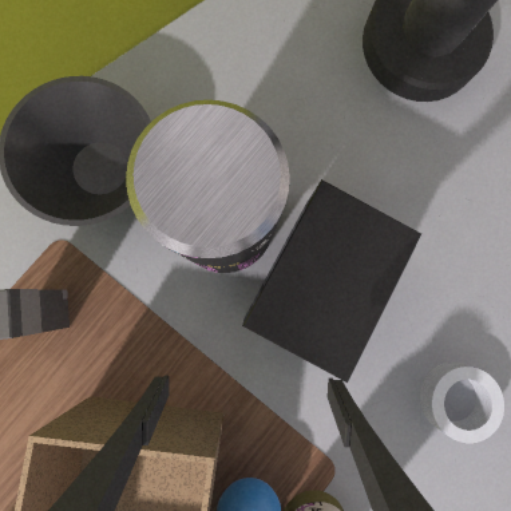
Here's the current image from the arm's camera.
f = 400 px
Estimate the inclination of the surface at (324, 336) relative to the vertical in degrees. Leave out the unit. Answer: 90
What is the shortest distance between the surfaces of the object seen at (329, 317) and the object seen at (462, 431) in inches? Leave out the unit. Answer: 2.6
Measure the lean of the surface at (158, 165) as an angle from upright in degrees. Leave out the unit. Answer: 90
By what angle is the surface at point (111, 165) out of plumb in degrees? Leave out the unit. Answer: 90
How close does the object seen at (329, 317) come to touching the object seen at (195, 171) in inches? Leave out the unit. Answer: 0.3
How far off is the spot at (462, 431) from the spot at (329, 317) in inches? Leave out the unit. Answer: 5.0
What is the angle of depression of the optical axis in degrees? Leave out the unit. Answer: 85
